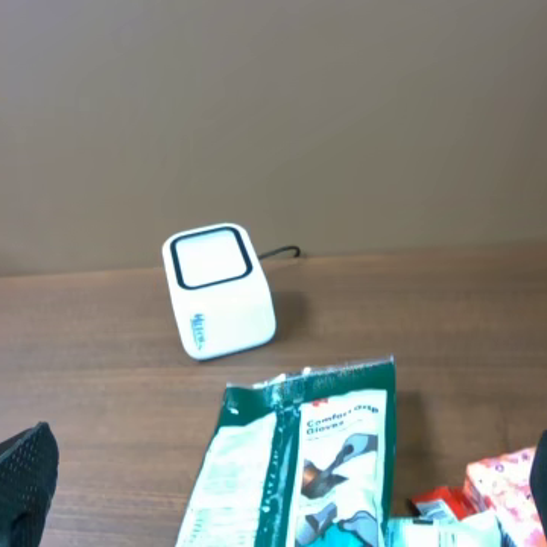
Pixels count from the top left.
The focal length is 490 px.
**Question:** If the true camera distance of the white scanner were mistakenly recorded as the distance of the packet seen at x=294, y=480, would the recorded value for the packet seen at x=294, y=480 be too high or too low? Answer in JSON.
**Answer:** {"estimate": "too high"}

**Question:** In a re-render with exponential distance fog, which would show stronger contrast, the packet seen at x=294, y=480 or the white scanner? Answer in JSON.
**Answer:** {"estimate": "the packet"}

